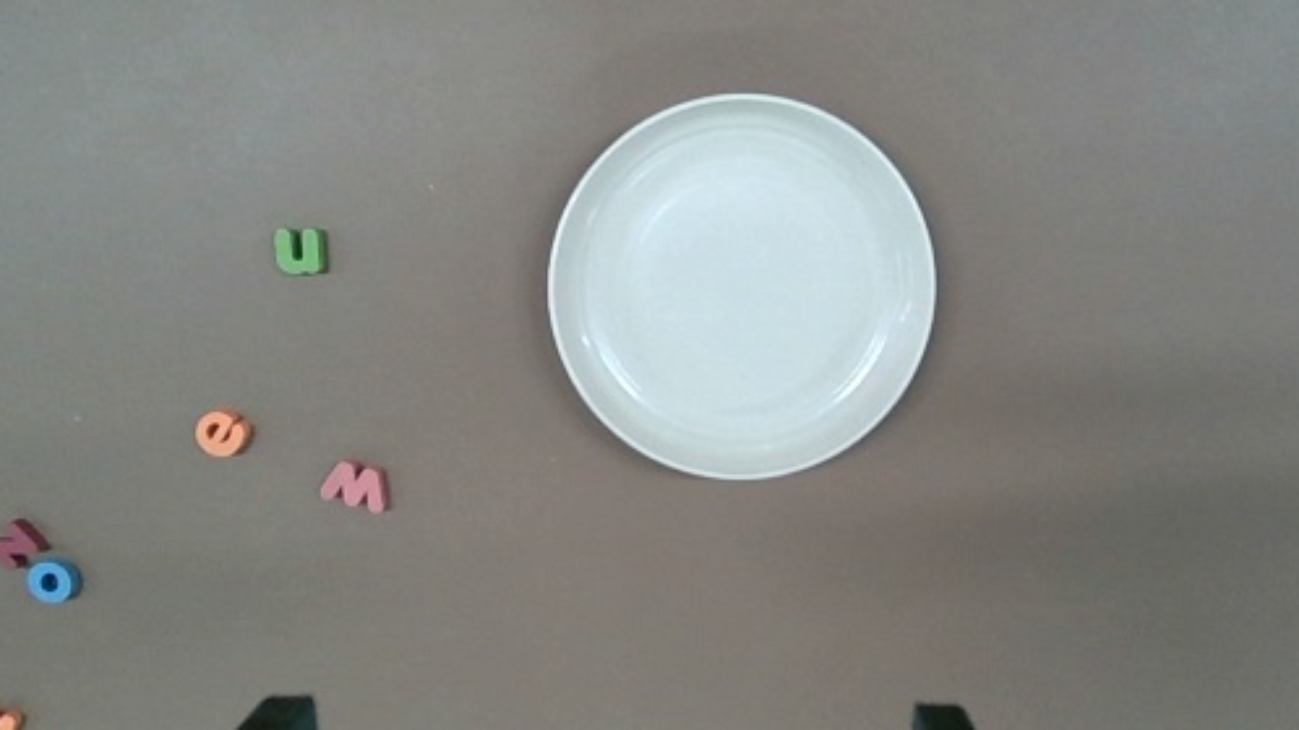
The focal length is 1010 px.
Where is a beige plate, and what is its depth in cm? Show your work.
Location: (742, 288)
Edge pixels: (549, 286), (937, 286)
Size in the image = 937 - 549 = 388 px
True size: about 19.9 cm
Depth = focal length * true size / size in the image = 1010 * 19.9 / 388 = 51.8 cm
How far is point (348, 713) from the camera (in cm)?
58.6
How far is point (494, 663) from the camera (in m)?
0.579
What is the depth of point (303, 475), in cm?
56.2
